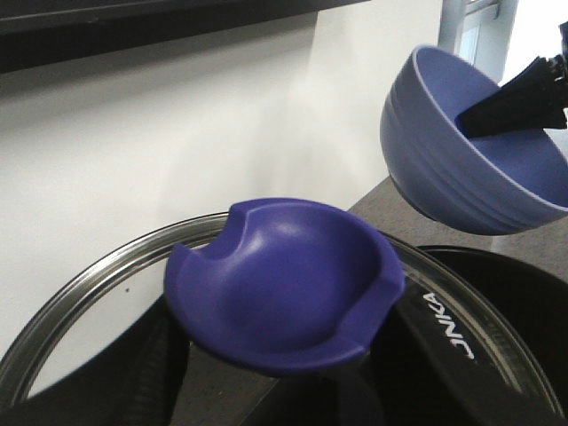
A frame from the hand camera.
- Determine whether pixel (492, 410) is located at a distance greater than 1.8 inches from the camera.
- Yep
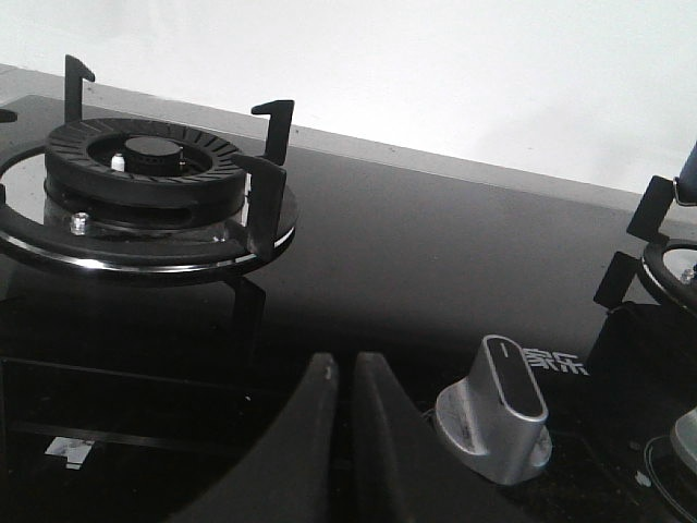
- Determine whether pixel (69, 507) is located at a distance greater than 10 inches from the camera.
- Nope
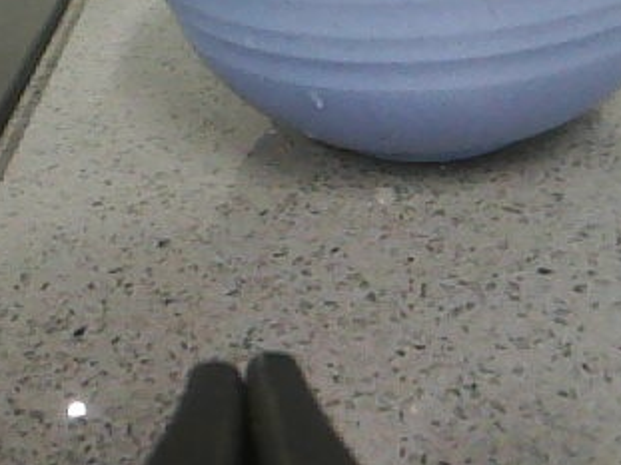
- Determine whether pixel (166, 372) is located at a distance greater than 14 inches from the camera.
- Nope
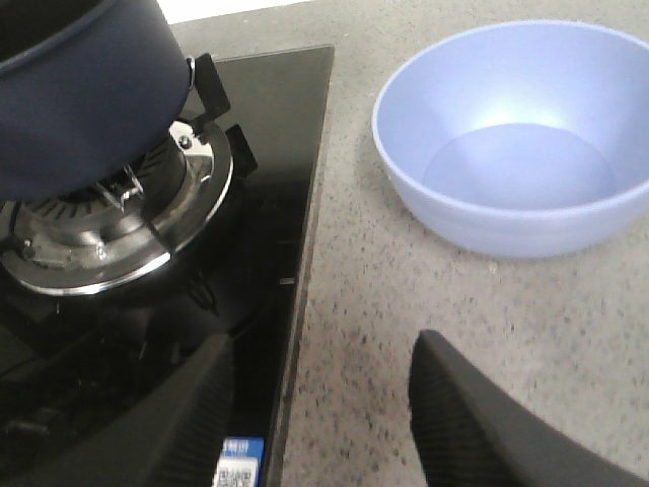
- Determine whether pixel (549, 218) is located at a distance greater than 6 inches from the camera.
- Yep
